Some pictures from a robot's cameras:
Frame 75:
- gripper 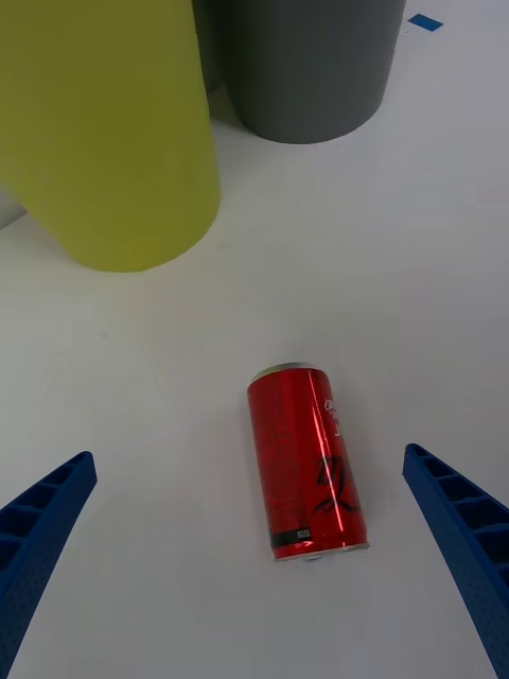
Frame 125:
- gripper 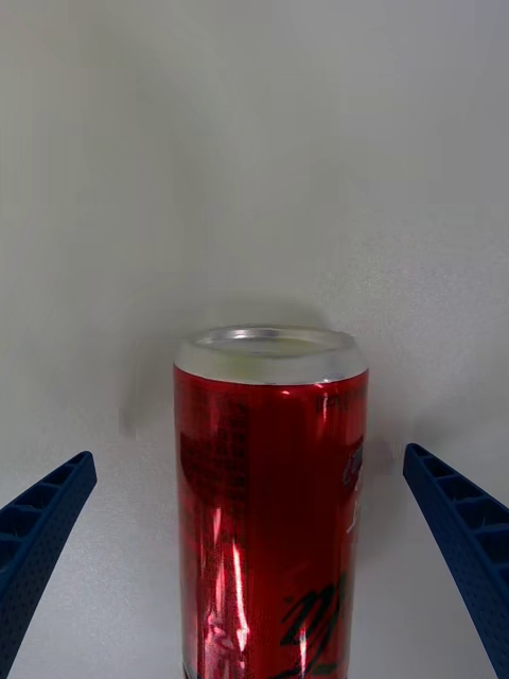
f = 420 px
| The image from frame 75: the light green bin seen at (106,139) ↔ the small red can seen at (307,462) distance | 0.217 m |
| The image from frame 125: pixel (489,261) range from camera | 0.129 m |
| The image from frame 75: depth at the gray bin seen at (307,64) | 0.329 m |
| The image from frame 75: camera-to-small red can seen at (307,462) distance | 0.223 m |
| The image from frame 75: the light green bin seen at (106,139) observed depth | 0.243 m |
